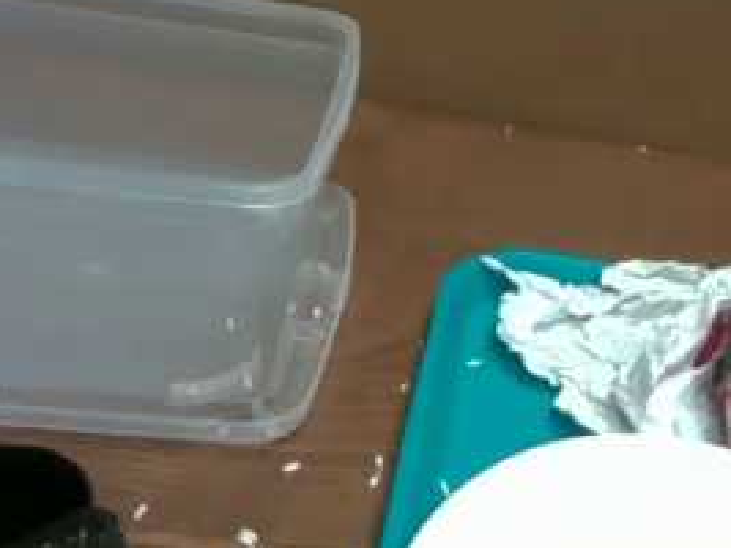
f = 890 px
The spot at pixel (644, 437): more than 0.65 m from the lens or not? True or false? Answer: false
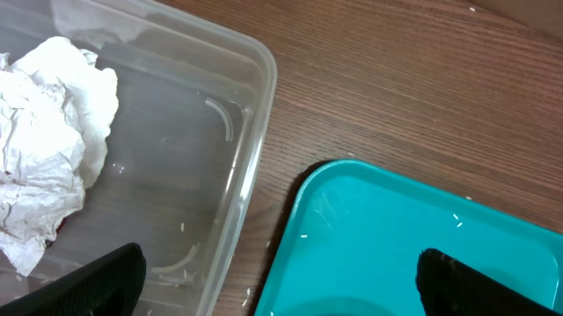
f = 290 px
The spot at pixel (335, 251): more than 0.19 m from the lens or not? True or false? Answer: true
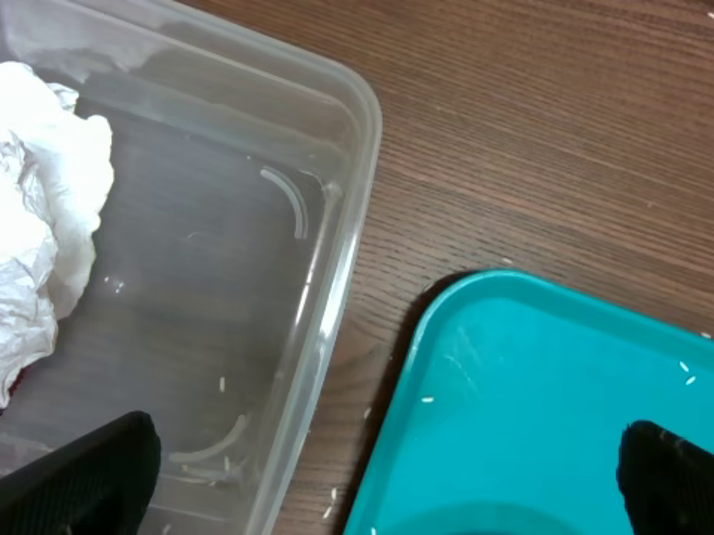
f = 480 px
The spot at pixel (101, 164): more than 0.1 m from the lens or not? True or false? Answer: true
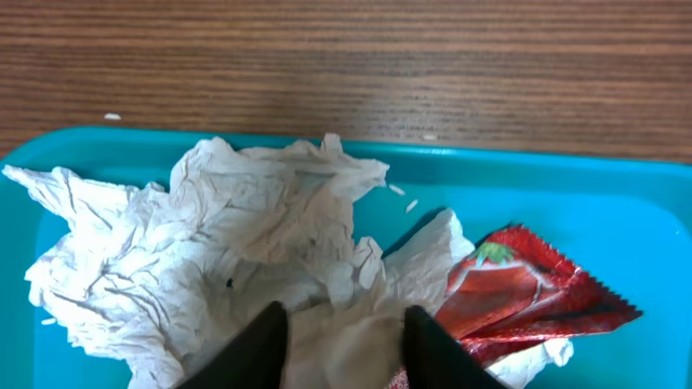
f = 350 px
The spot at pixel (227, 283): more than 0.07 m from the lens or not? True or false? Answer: true
